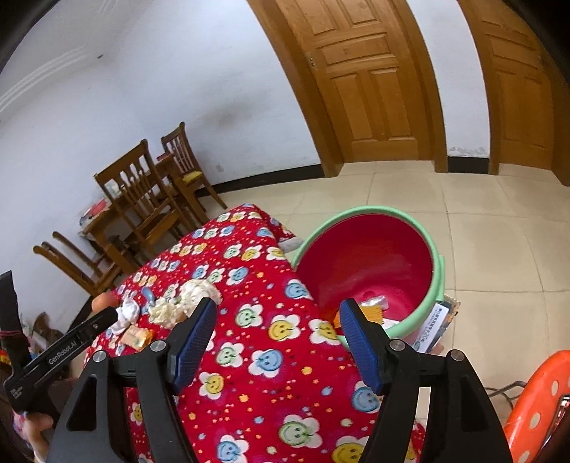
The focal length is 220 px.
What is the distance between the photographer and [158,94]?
1708mm

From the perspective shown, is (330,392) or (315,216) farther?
(315,216)

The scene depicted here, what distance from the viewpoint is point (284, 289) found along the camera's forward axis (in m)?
0.280

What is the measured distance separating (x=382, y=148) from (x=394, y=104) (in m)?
0.389

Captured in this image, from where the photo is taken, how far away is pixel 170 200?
52.63 inches

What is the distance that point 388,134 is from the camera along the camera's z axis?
1393mm

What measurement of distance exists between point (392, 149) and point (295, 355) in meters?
1.749

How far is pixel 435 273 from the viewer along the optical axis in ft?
0.758

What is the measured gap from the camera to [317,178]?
5.804 feet

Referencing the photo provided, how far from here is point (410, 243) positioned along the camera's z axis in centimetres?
32.5

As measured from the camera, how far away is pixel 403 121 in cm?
125.3

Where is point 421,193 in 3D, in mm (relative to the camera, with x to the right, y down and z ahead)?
(867, -307, 1127)

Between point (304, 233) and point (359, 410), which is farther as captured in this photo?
point (304, 233)

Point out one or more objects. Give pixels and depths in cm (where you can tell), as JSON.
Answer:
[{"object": "paper card", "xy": [438, 321], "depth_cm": 37.8}, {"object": "orange stool", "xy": [534, 410]}]

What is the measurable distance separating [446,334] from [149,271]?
944 millimetres

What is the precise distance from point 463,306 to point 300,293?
749 mm

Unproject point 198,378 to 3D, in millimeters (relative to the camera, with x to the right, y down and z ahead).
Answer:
(-98, 164, 219)

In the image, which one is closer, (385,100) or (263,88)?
(385,100)
